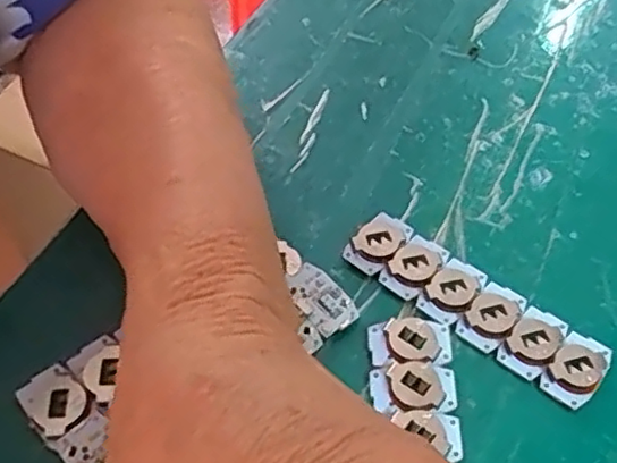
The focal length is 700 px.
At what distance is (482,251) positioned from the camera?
28.7 centimetres

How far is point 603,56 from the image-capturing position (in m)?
0.37

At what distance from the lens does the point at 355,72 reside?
36.2 cm

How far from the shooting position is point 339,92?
35.1 centimetres

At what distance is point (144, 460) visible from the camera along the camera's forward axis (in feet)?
0.47

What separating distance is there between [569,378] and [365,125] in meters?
0.15

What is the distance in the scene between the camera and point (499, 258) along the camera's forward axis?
285 mm

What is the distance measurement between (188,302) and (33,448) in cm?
10.5

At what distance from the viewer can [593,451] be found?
0.757 ft

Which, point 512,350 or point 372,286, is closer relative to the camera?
point 512,350

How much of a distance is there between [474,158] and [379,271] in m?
0.08

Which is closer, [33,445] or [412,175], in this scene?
[33,445]

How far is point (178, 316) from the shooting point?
16.8 cm

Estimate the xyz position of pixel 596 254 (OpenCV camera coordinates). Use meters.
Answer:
(0.120, 0.010, 0.284)

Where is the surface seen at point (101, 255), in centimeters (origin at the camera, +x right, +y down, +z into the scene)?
(-7.9, 0.9, 28.2)

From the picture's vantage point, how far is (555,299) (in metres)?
0.27

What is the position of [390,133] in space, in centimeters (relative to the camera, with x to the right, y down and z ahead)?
(3.9, -4.6, 33.2)

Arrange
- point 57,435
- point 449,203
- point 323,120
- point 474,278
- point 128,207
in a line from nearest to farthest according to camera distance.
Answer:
point 128,207 < point 57,435 < point 474,278 < point 449,203 < point 323,120

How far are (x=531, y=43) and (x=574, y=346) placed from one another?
0.636ft

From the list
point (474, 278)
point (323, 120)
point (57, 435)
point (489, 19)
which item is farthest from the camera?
point (489, 19)

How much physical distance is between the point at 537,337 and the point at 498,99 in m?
0.14

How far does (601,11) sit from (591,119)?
0.10m

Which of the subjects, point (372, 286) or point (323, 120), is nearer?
point (372, 286)
